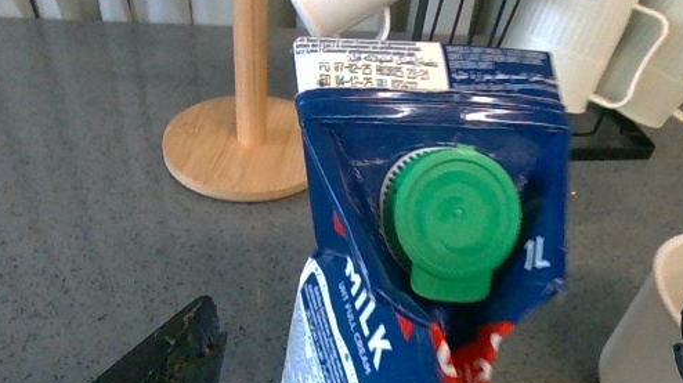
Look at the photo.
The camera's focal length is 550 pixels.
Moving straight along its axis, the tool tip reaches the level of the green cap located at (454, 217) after 0.02 m.
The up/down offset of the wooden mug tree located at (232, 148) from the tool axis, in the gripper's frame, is 0.11 m down.
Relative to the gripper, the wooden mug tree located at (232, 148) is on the left.
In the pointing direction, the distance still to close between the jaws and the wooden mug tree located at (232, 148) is 0.29 m.
